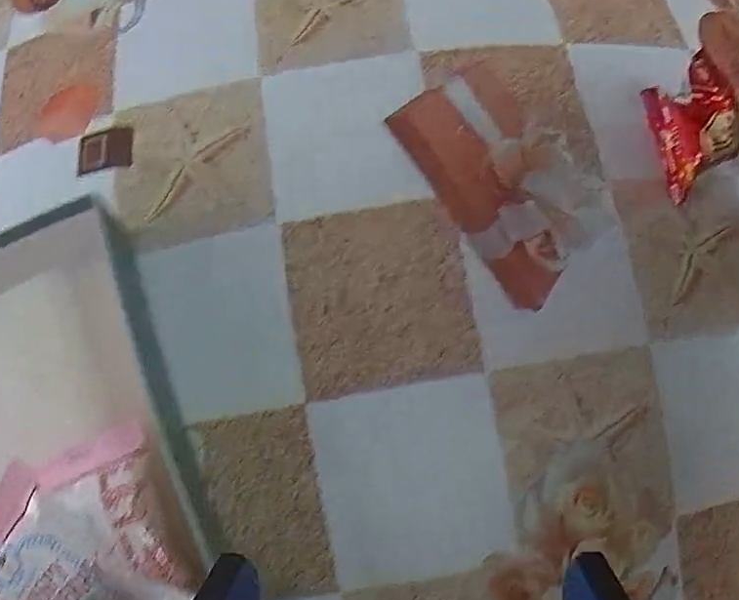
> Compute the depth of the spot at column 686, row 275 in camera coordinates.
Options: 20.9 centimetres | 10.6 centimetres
20.9 centimetres
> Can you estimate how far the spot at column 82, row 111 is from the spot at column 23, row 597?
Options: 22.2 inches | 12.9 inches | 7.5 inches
7.5 inches
